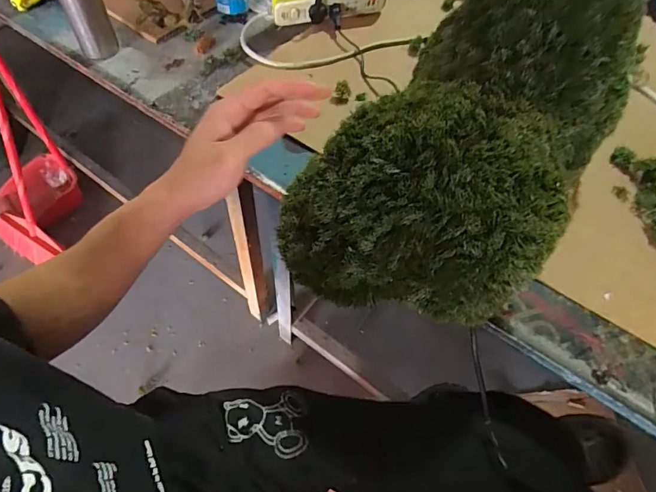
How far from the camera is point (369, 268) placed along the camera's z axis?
1.364ft

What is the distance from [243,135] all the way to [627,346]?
443mm

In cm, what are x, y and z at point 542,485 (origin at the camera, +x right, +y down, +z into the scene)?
(21.2, 23.8, 47.6)

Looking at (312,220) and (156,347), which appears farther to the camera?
(156,347)

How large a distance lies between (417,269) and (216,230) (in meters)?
1.07

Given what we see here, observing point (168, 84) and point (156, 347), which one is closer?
point (168, 84)

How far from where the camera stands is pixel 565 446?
1.660 feet

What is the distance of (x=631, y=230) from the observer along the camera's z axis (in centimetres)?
57.2

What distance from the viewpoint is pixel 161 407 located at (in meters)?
0.44

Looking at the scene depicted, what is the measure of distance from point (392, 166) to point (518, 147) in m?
0.11

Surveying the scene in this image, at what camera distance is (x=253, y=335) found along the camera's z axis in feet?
4.03

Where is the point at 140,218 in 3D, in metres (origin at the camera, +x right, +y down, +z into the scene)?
(-0.165, -0.024, 0.367)

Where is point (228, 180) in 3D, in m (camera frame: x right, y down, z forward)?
(-0.082, -0.054, 0.345)

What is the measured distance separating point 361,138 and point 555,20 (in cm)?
23.1

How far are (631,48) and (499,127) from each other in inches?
8.62

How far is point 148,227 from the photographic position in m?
0.37

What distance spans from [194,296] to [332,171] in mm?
1008

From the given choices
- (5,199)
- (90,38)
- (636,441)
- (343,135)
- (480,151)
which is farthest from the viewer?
(5,199)

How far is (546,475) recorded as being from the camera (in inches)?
18.99

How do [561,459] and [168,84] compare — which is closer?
[561,459]

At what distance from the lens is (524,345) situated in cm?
48.1

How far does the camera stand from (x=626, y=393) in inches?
18.15

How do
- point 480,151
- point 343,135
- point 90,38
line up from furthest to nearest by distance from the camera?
point 90,38
point 343,135
point 480,151
